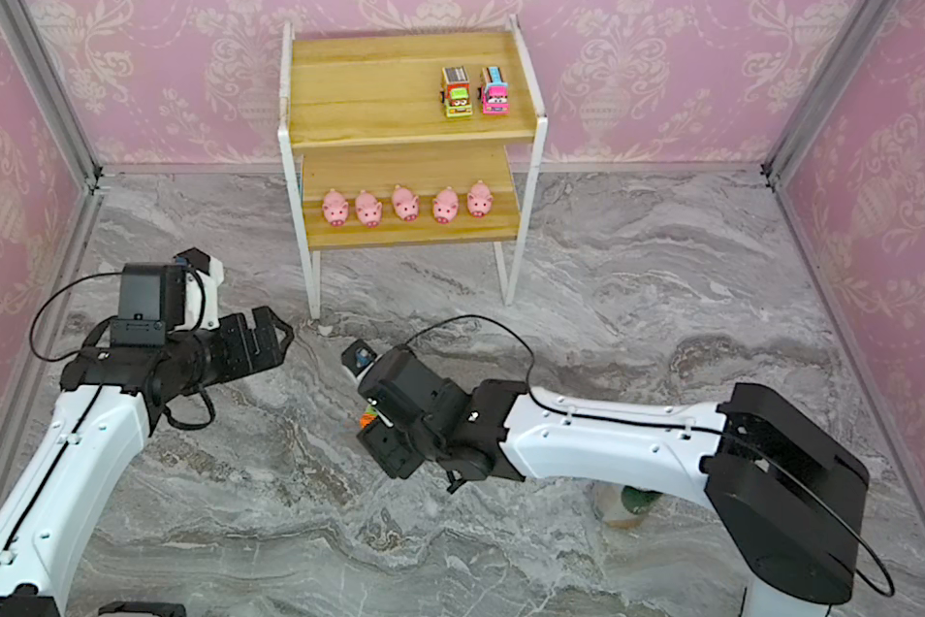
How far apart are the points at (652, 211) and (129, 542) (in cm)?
90.3
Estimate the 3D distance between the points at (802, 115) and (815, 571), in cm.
90.4
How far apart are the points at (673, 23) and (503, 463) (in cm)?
74.0
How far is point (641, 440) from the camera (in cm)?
52.1
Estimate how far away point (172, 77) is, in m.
1.13
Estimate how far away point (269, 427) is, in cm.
94.1
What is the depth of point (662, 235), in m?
1.15
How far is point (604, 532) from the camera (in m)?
0.85
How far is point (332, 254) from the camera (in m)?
1.12
